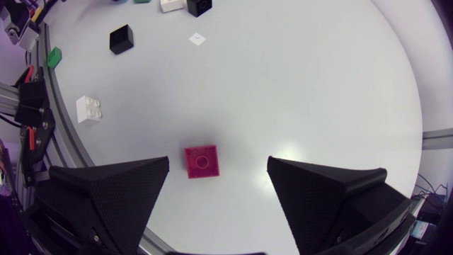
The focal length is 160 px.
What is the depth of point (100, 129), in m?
0.176
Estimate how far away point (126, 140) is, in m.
0.176
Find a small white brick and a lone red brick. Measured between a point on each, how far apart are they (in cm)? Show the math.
Small white brick: at (89, 110), depth ≈ 15.2 cm
Lone red brick: at (202, 161), depth ≈ 16.2 cm
Gap across the image ≈ 15.4 cm
Depth gap = 16.2 - 15.2 = 1.0 cm
Total distance = √(gap across the image² + depth gap²) = √(15.4² + 1.0²) = 15.4 cm
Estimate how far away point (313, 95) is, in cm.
19.1
